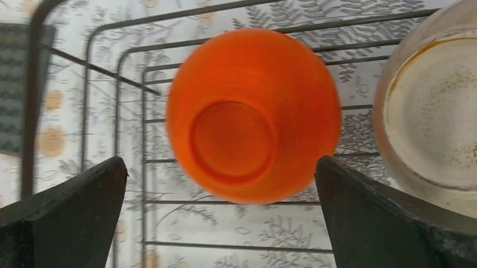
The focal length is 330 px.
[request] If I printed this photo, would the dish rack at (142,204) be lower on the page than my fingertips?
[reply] yes
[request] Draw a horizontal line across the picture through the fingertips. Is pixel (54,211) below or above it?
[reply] below
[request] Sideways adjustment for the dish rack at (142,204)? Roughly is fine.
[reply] 6cm left
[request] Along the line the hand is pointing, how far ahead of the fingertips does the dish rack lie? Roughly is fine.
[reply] 4cm
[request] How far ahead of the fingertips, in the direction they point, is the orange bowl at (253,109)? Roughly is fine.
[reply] 3cm
